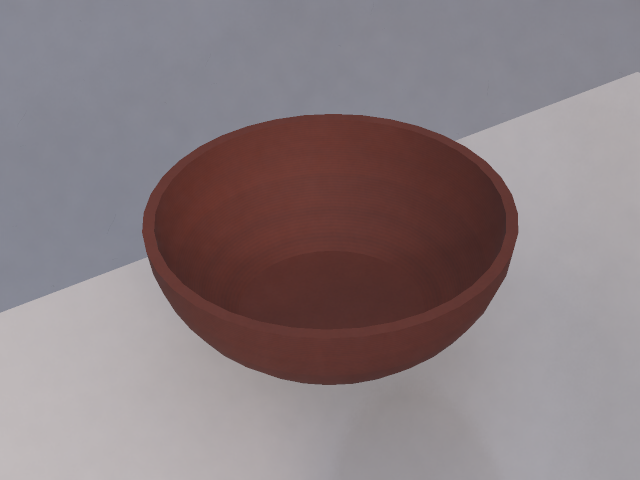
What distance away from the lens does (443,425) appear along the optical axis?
0.32m

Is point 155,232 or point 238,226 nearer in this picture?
point 155,232

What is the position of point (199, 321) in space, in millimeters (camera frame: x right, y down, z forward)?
(-28, 19, 303)

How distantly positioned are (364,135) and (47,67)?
1572mm

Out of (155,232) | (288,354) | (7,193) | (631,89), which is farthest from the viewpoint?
(7,193)

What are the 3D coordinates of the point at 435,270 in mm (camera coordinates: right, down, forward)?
(31, 8, 352)

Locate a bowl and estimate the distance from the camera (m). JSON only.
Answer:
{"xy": [330, 245], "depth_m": 0.366}

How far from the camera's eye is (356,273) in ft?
1.17

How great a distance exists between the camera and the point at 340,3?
2.01 metres

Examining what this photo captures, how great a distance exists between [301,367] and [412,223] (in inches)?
3.04

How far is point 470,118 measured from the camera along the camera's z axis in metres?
1.74

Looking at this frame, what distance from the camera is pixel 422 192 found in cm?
36.0

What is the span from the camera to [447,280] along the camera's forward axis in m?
0.35

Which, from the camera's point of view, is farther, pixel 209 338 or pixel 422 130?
pixel 422 130

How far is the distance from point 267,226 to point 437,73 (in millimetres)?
1499

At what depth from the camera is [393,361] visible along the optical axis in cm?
30.0

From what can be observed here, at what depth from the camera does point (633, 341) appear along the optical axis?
0.34 metres
